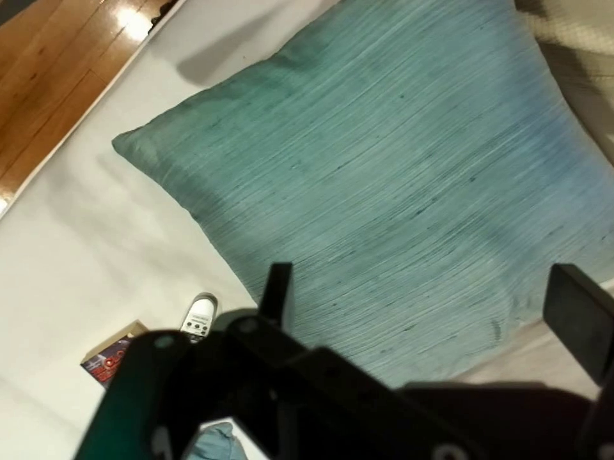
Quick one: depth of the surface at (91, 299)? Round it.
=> approximately 73 centimetres
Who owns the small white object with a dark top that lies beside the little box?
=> The photo does not reveal who owns that object.
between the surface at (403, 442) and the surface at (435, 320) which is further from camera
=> the surface at (435, 320)
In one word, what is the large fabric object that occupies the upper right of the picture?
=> Pillow
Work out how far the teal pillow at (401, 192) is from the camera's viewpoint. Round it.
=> approximately 35 centimetres
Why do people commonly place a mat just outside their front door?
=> It allows people to wipe dirt and moisture from their shoes before entering.
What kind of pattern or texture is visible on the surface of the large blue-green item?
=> Fine, slightly irregular parallel lines
